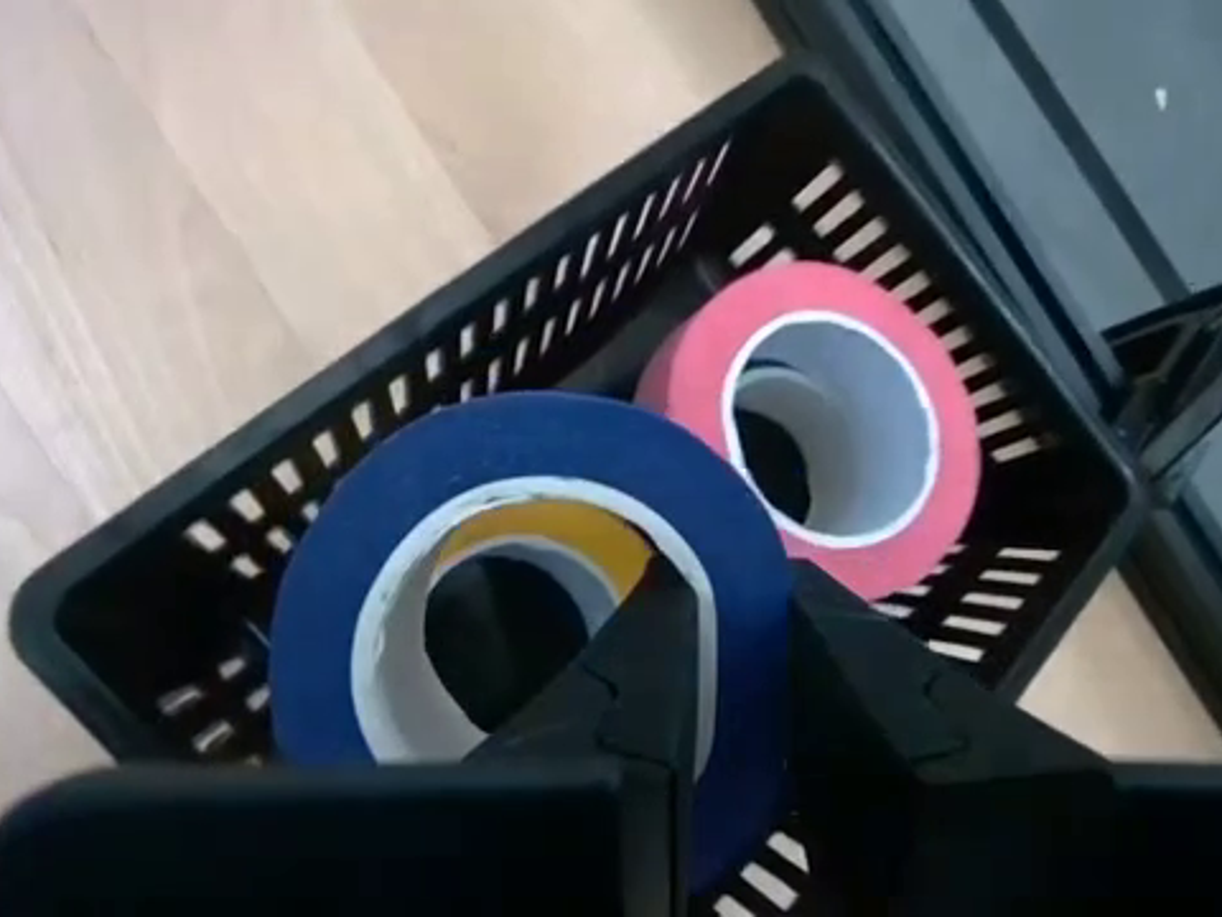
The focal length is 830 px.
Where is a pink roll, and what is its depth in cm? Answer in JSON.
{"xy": [803, 352], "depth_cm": 15.1}
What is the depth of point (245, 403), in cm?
15.7
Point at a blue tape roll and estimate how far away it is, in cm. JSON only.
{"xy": [530, 444], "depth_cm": 10.1}
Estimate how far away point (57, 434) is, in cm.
14.6
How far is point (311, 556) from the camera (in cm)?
10.1
